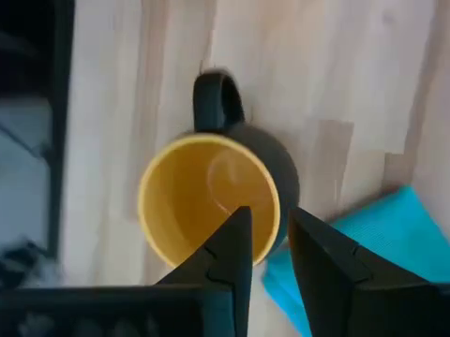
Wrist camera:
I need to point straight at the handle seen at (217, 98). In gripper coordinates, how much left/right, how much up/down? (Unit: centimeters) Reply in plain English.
It's 3.1 cm to the left and 2.9 cm up.
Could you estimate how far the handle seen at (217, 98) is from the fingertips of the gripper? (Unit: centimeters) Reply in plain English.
The handle seen at (217, 98) is 11.6 cm away.
